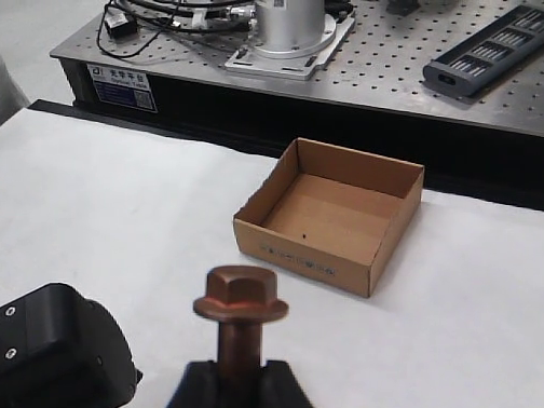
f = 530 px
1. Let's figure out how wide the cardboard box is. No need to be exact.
Around 16 cm across.
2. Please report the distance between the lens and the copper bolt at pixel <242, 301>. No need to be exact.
The camera is 11 cm from the copper bolt at pixel <242, 301>.
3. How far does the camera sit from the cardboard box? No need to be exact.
Roughly 58 cm.
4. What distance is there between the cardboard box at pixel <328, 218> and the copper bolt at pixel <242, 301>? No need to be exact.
49 cm or so.
